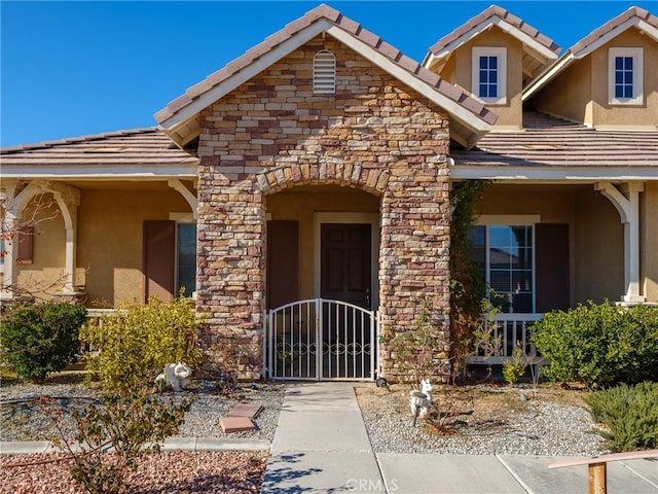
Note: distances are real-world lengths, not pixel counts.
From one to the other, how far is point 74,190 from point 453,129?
727 cm

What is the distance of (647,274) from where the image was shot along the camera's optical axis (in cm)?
764

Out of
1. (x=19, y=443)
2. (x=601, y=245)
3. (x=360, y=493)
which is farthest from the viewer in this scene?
(x=601, y=245)

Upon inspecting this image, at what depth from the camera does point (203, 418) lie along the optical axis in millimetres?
5469

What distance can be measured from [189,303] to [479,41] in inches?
314

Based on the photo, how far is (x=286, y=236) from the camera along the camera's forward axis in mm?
9547

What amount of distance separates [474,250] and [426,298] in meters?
2.94

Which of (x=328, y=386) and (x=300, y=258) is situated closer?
(x=328, y=386)

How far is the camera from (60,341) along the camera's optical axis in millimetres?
6844

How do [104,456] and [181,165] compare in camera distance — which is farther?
[181,165]

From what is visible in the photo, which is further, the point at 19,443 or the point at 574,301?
the point at 574,301

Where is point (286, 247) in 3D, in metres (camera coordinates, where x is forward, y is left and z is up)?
(9.51, 0.89, -0.01)

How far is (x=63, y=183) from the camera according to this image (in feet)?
28.2

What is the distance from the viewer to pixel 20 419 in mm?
5418

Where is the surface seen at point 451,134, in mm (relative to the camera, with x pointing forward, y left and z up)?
(7496, -2026, 1857)

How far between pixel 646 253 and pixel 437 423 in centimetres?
513

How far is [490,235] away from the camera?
9.42 meters

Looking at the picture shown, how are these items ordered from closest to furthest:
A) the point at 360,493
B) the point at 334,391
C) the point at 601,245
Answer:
the point at 360,493 → the point at 334,391 → the point at 601,245

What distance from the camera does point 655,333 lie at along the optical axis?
6594 millimetres

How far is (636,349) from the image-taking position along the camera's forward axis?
6.54 meters

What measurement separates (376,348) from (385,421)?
190 centimetres

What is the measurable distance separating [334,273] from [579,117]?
20.8 feet

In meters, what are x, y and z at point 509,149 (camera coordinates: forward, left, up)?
(7.95, -3.15, 1.70)
